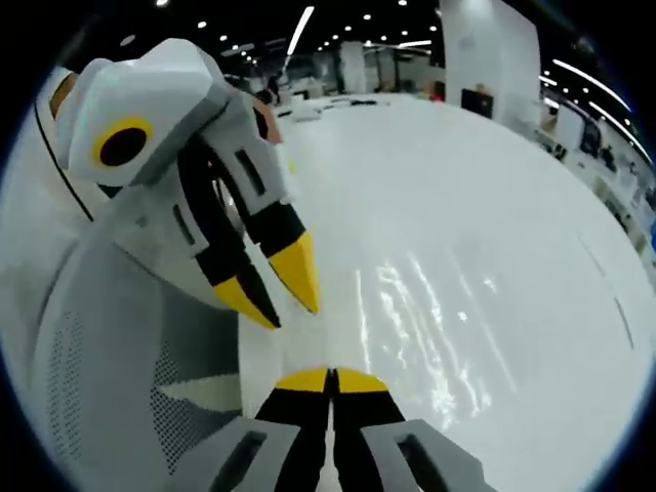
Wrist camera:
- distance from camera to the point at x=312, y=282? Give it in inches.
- about 4.9 in
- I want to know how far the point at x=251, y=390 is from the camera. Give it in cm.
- about 15.1 cm
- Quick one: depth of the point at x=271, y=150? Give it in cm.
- about 9.4 cm
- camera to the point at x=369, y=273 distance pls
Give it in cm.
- about 21.6 cm
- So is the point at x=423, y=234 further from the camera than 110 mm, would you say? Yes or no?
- yes
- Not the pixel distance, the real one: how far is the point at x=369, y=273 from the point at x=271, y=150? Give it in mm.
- about 155 mm
